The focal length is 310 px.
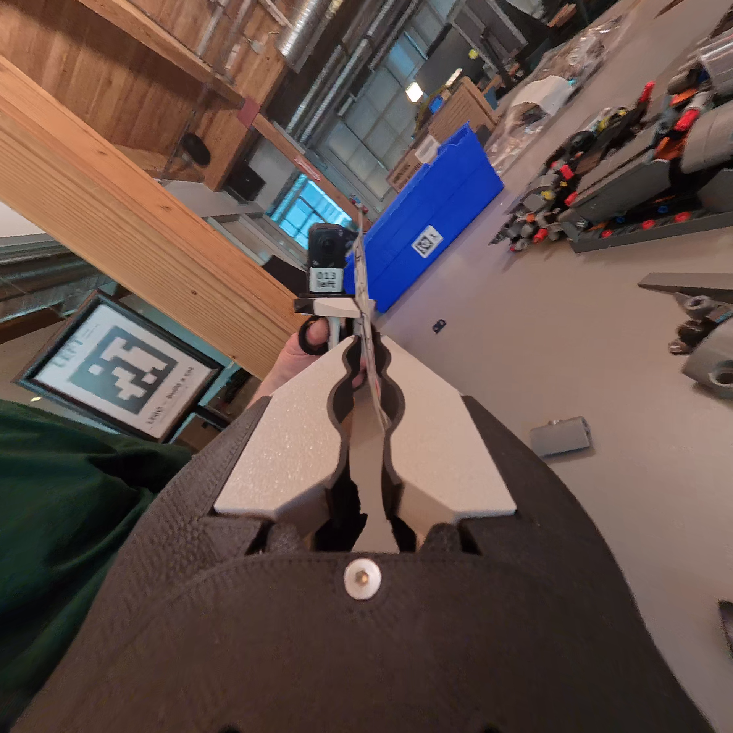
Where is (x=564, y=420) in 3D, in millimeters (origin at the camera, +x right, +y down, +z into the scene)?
(98, 26, 151)

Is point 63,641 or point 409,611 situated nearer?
point 409,611

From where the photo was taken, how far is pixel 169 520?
0.200 feet

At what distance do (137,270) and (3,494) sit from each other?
0.555 m

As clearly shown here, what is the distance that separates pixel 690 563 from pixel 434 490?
0.090 meters

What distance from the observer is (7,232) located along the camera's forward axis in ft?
6.360

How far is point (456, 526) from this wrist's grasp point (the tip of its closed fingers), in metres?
0.104

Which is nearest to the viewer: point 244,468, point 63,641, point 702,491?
point 244,468

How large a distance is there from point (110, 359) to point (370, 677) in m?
0.873

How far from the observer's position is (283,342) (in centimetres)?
71.6

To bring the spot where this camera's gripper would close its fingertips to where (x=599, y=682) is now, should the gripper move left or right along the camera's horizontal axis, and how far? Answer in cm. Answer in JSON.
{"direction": "right", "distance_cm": 3.0}

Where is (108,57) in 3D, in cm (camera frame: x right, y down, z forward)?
(-228.5, -273.7, 272.0)

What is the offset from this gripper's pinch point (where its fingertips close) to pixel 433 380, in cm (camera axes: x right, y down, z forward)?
(2.2, 1.9, -5.0)

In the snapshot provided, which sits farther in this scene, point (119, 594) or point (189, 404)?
point (189, 404)

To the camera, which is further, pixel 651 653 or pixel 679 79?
pixel 679 79

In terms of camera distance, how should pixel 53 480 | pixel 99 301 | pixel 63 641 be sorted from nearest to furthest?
pixel 63 641 → pixel 53 480 → pixel 99 301

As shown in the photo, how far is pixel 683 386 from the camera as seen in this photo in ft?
0.395

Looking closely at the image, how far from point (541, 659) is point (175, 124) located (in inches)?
219.65

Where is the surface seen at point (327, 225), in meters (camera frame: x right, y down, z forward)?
(-0.044, -0.160, 0.349)

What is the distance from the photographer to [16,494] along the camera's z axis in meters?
0.230

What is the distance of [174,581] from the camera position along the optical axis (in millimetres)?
52

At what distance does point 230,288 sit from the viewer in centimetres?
65.9

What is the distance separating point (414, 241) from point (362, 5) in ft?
19.775

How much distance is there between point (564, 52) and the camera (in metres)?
0.461

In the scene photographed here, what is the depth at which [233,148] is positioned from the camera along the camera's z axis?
456.1cm

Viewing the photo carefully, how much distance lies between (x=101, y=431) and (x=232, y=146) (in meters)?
5.618

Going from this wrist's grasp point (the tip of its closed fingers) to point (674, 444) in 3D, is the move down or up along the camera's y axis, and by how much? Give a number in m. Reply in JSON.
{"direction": "down", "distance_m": 0.043}
